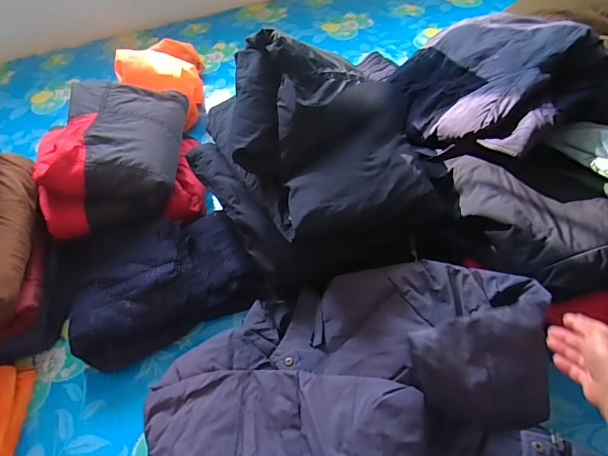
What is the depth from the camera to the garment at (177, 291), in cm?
82.1
